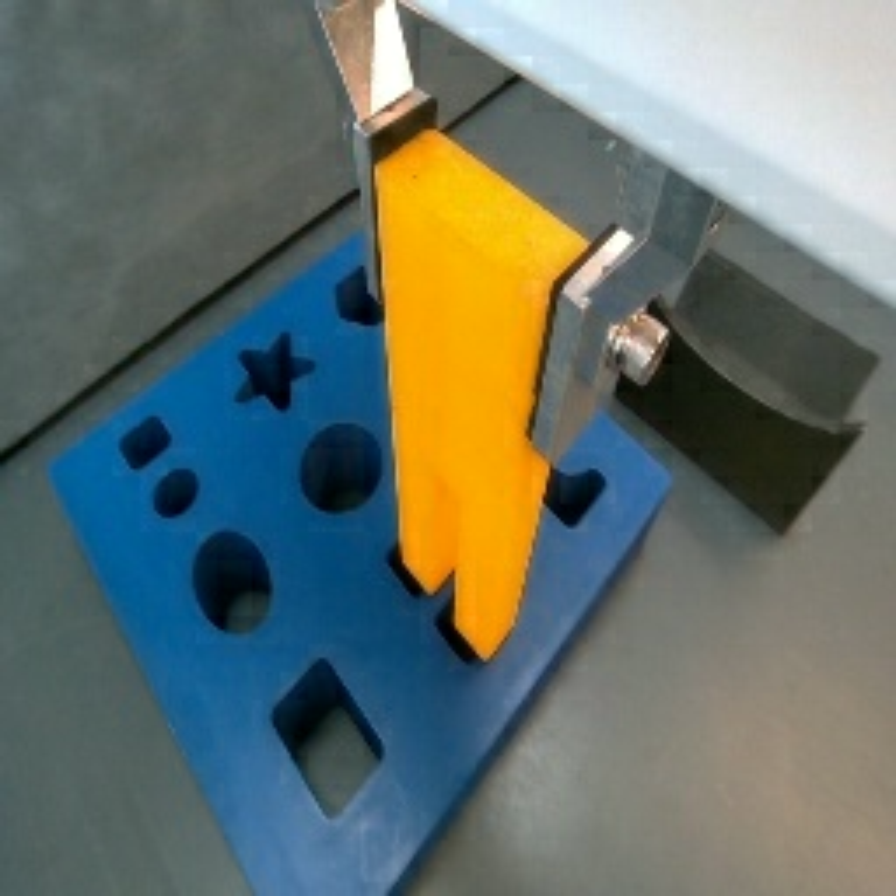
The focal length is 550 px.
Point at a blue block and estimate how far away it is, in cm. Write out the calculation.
Pixel: (253, 477)
Opposite edges: (109, 421), (515, 714)
Span in the image = √((515 − 109)² + (714 − 421)²) = 501 px
True span ≈ 23.5 cm
Depth = focal length × true span / span in the image = 550 × 23.5 / 501 = 25.8 cm
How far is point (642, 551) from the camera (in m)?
0.312
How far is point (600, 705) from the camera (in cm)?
27.3
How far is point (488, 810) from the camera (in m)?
0.251
